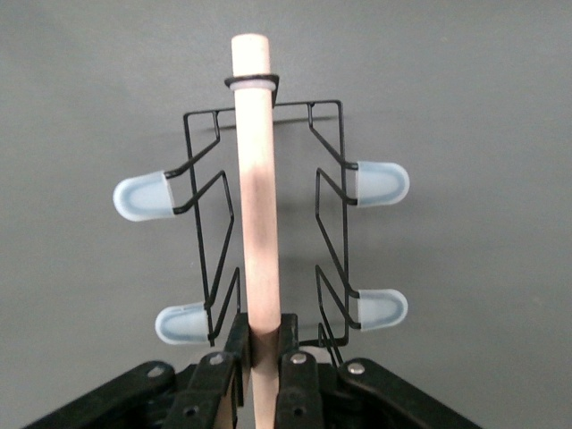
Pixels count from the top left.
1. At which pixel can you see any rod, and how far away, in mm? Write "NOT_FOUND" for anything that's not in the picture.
<255, 197>, 132 mm
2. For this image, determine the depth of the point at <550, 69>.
342 mm.
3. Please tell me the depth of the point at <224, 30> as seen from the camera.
326 mm.
